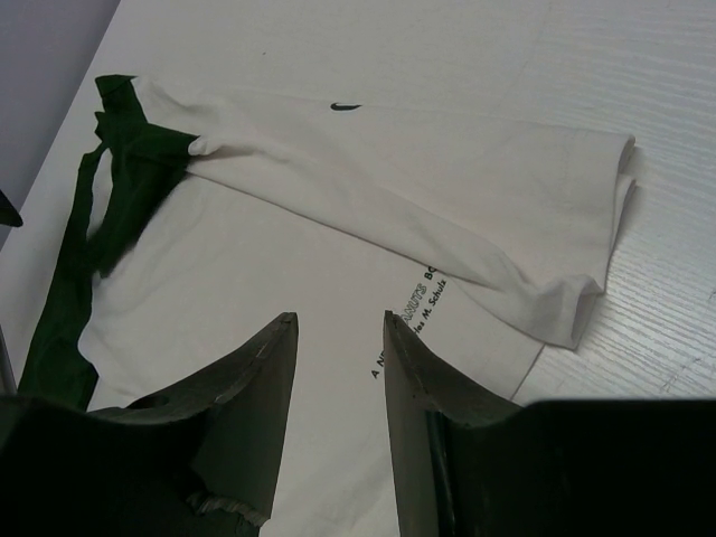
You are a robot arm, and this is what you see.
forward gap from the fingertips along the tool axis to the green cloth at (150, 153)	314 mm.
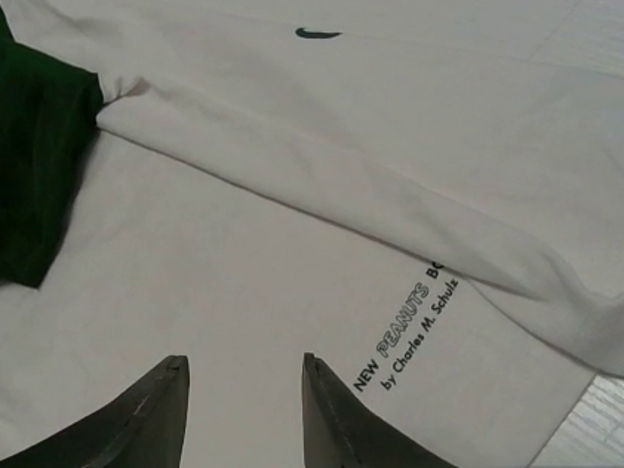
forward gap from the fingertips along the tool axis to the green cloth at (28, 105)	323 mm.
